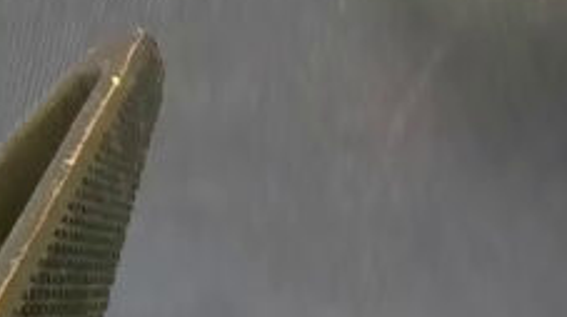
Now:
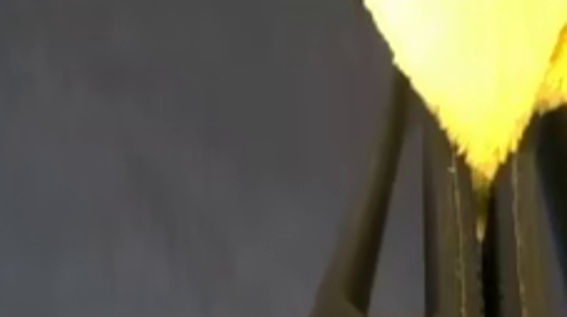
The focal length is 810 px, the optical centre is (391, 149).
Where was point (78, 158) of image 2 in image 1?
[151, 286]
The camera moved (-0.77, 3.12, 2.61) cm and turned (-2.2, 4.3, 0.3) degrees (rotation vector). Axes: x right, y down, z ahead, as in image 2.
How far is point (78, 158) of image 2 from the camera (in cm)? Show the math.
Same point in image 1: (151, 286)
Lens distortion: small
Corrected for the turn = (151, 286) rotated by (2.2, -4.3, -0.3) degrees = (86, 259)
Parallax in y = 259 - 158 = 101 px
Pixels from centre = 259 - 149 = 110 px
Depth = (focal length × move down - pixels from centre × move ahead) / parallax = (810 × 3.12 - 110 × 2.61) / 101 = (2527.2 - 287.1) / 101 = 2240.1 / 101 = 22.2 cm
